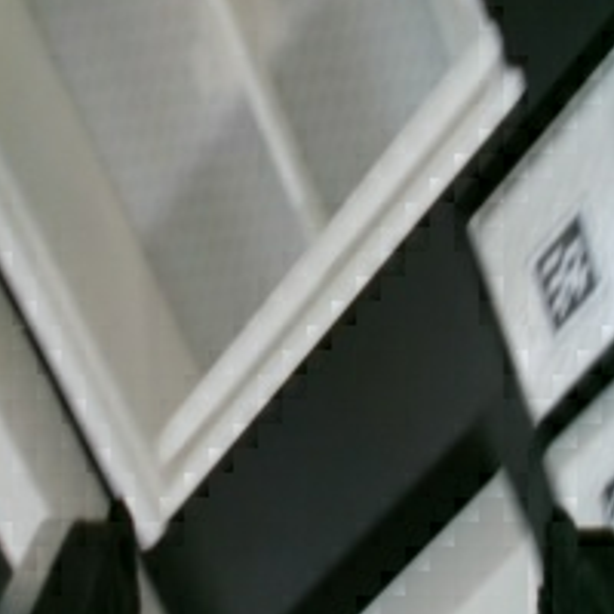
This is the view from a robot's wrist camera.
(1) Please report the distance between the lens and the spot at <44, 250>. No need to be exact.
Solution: 14 centimetres.
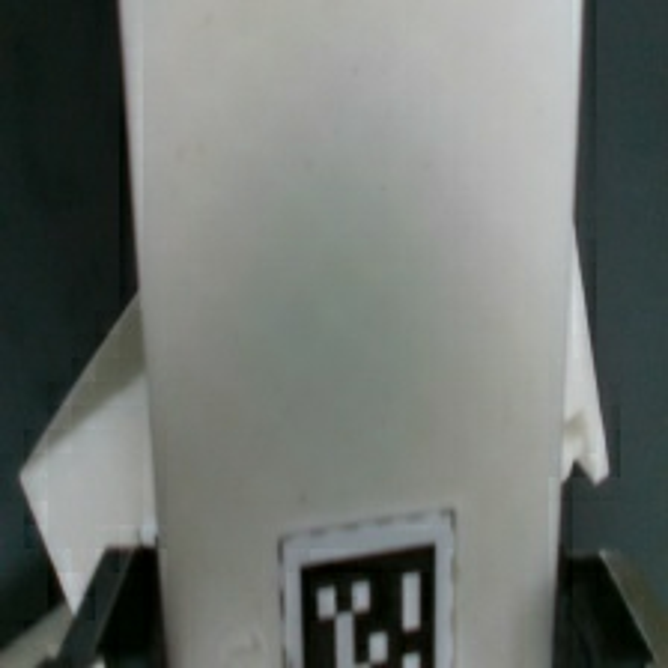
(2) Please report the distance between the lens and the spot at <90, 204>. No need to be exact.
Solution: 22 centimetres.
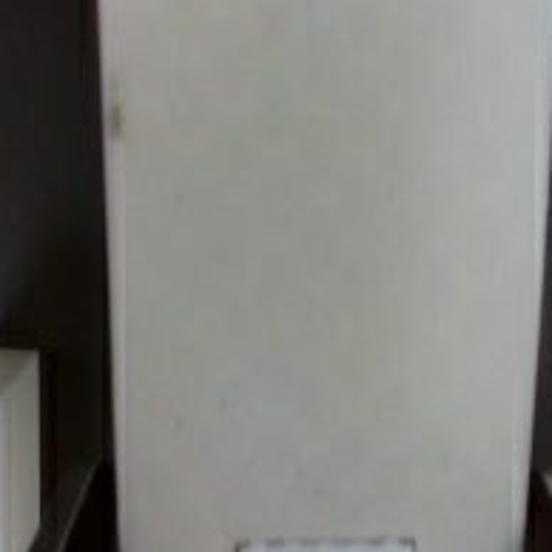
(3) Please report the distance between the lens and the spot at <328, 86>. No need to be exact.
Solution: 6 centimetres.
